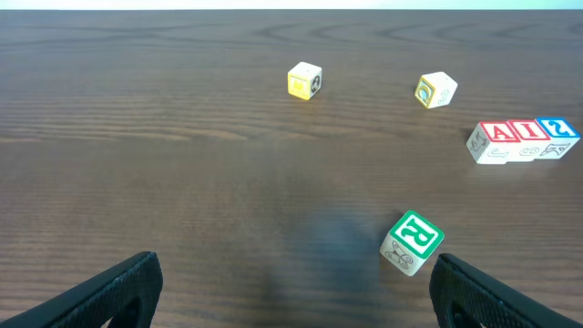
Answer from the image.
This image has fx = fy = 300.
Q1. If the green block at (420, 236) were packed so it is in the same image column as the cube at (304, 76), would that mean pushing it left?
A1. yes

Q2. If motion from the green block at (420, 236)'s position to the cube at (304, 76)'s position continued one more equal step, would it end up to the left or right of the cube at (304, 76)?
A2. left

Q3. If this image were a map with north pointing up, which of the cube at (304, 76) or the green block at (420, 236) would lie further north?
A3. the cube

